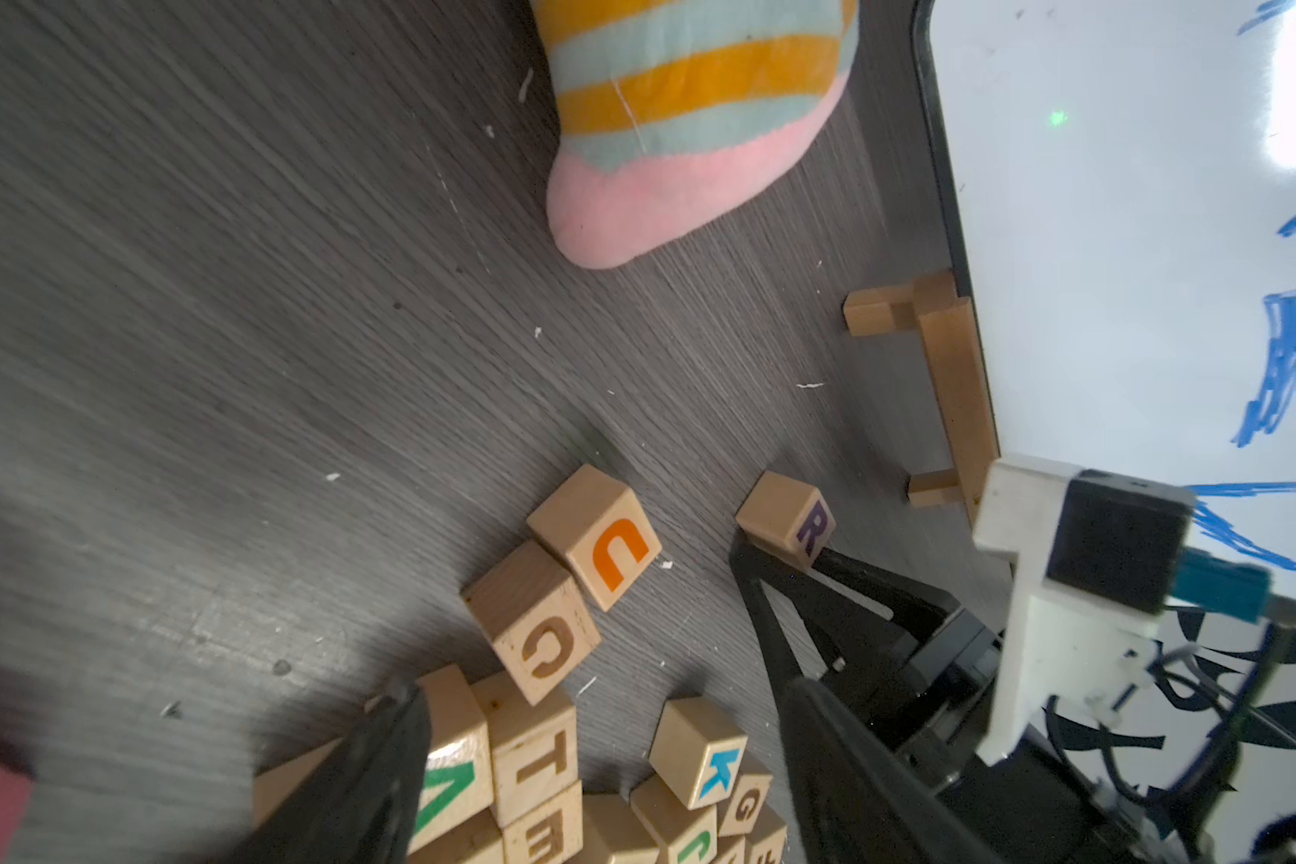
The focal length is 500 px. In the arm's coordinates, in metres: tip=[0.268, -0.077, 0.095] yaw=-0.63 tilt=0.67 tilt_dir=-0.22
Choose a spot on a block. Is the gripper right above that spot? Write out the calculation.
Block: pixel (590, 524)
Going straight down, the gripper lands at: (445, 553)
Error right in the image ≈ 0.037 m
Error up in the image ≈ 0.009 m
Image right, in the arm's axes = (cos(yaw), sin(yaw)) = (cos(-0.63), sin(-0.63)) = (0.808, -0.589)
Image up, in the arm's axes = (-sin(yaw), cos(yaw)) = (0.589, 0.808)
Move = error right × image right + error up × image up = 0.037 × (0.808, -0.589) + 0.009 × (0.589, 0.808) = (0.035, -0.015) m
New position = tip + move = (0.268, -0.077) + (0.035, -0.015) = (0.303, -0.092) m
Length of the move = √(0.035² + (-0.015)²) = 0.038 m
Lined up (within 0.02 m)? 0.038 ≥ 0.02, so no
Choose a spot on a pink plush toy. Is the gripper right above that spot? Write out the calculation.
Pink plush toy: pixel (694, 88)
Going straight down, the gripper lands at: (445, 553)
Error right in the image ≈ 0.037 m
Error up in the image ≈ 0.112 m
Image right, in the arm's axes = (cos(yaw), sin(yaw)) = (cos(-0.63), sin(-0.63)) = (0.808, -0.589)
Image up, in the arm's axes = (-sin(yaw), cos(yaw)) = (0.589, 0.808)
Move = error right × image right + error up × image up = 0.037 × (0.808, -0.589) + 0.112 × (0.589, 0.808) = (0.096, 0.069) m
New position = tip + move = (0.268, -0.077) + (0.096, 0.069) = (0.364, -0.008) m
Length of the move = √(0.096² + 0.069²) = 0.118 m
Lined up (within 0.02 m)? 0.118 ≥ 0.02, so no
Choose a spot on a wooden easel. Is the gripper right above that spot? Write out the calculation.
Wooden easel: pixel (922, 304)
Going straight down, the gripper lands at: (445, 553)
Error right in the image ≈ 0.203 m
Error up in the image ≈ 0.071 m
Image right, in the arm's axes = (cos(yaw), sin(yaw)) = (cos(-0.63), sin(-0.63)) = (0.808, -0.589)
Image up, in the arm's axes = (-sin(yaw), cos(yaw)) = (0.589, 0.808)
Move = error right × image right + error up × image up = 0.203 × (0.808, -0.589) + 0.071 × (0.589, 0.808) = (0.206, -0.062) m
New position = tip + move = (0.268, -0.077) + (0.206, -0.062) = (0.474, -0.139) m
Length of the move = √(0.206² + (-0.062)²) = 0.215 m
Lined up (within 0.02 m)? 0.215 ≥ 0.02, so no
